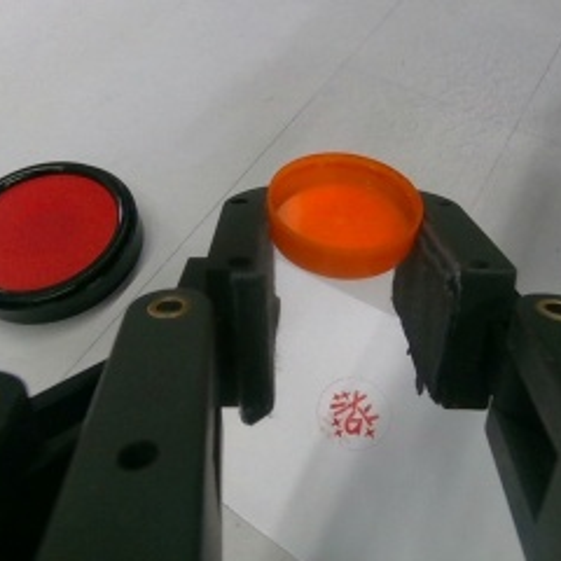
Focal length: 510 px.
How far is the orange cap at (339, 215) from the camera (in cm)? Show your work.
Physical size ~ 3.1 cm
Edge pixels: (269, 215), (421, 215)
Apparent size = 421 - 269 = 152 px
Distance from the camera = focal length * physical size / apparent size = 510 * 3.1 / 152 = 10.4 cm
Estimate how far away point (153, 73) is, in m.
0.256
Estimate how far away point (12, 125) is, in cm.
23.6
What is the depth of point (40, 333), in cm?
17.7
